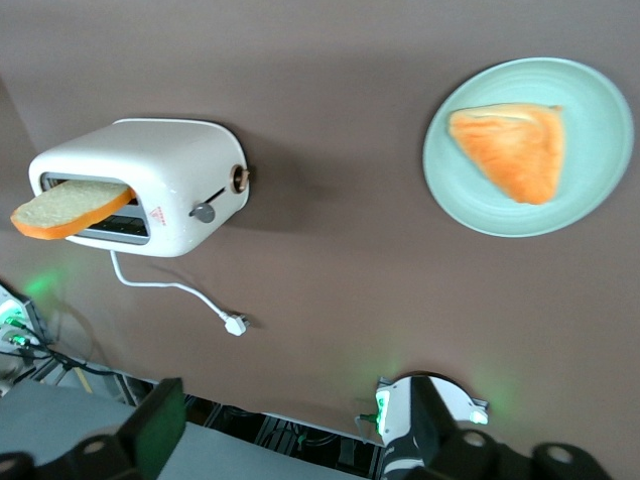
How far does the camera sit from the toaster button seen at column 204, row 212?
[a] 0.835 metres
[b] 0.432 metres
b
What is the distance between the camera and the spot at pixel column 224, row 263?
[a] 1.352 metres
[b] 0.670 metres
b
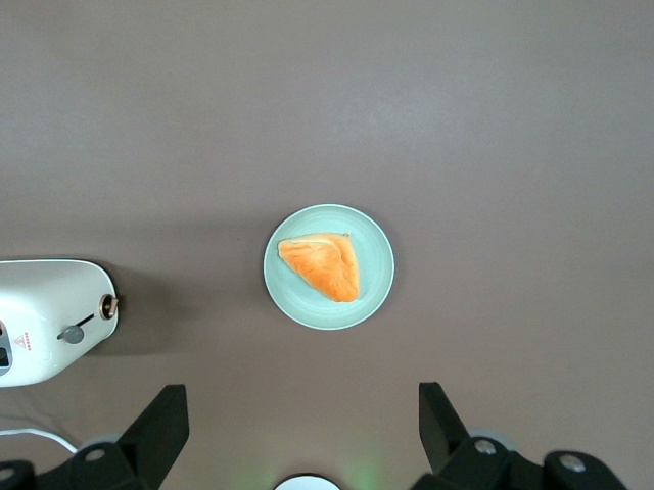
How far does the camera sit from the spot at pixel column 57, row 112?
[a] 0.574 metres
[b] 0.978 metres
a
What is the distance between the camera and the green plate seen at column 376, row 267?
[a] 0.437 metres
[b] 0.615 metres
b
